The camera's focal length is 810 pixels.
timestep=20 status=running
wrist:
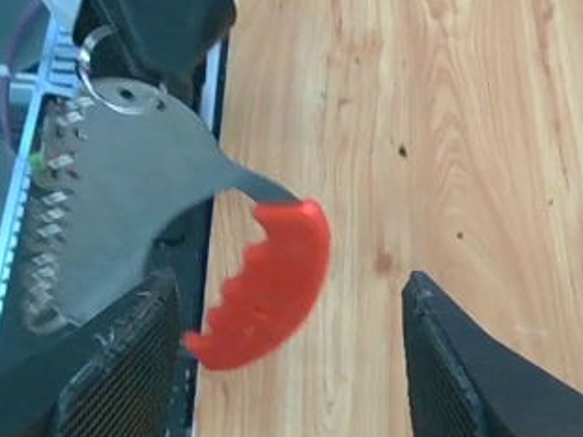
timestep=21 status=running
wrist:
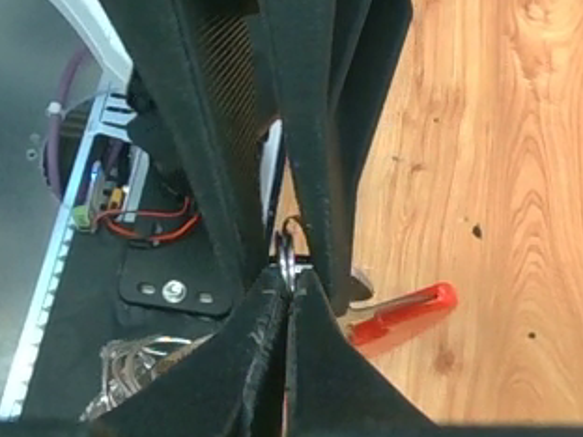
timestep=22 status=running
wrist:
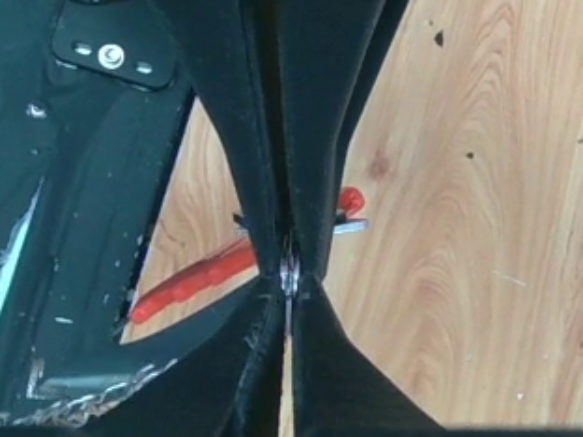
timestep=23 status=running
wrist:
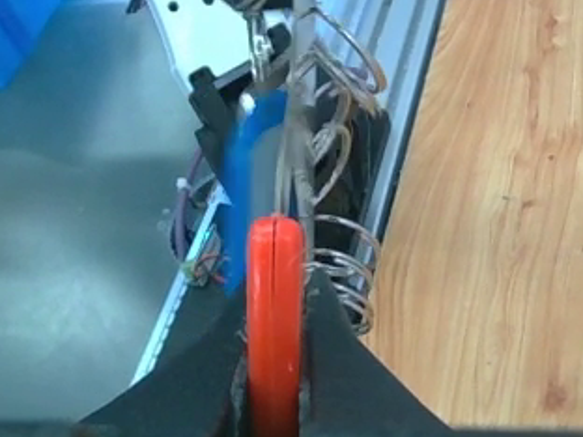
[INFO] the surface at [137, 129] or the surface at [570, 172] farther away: The surface at [137, 129]
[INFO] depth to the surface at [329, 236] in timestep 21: 5.8 inches
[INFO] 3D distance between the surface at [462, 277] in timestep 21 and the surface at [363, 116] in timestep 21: 13.8 inches
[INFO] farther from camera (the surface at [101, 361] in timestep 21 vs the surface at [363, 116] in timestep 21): The surface at [101, 361] in timestep 21
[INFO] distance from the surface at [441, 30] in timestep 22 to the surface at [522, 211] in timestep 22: 4.8 inches
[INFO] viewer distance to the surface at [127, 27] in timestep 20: 7.8 inches
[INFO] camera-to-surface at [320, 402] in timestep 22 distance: 3.3 inches
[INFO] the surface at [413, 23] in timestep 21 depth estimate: 23.1 inches
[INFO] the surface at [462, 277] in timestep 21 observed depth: 20.0 inches
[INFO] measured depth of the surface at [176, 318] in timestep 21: 19.1 inches
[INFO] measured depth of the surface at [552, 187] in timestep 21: 21.1 inches
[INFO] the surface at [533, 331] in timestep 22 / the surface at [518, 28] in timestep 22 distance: 7.4 inches
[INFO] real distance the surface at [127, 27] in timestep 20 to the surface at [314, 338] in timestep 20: 13.2 inches
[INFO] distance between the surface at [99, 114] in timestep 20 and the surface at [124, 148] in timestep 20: 0.5 inches
